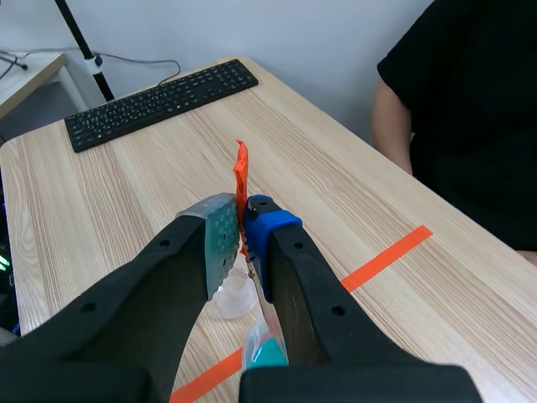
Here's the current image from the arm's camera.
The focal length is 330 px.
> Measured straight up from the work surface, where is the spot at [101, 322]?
14.0 inches
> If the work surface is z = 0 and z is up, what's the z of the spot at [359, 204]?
0.0 inches
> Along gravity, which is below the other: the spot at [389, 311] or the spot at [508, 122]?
the spot at [389, 311]
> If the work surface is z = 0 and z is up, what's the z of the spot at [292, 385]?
14.4 inches
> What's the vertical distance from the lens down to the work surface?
16.3 inches
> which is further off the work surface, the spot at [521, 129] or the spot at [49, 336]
the spot at [49, 336]
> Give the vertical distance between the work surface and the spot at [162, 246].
13.4 inches
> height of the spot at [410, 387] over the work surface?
14.3 inches
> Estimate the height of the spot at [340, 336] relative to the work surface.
13.8 inches
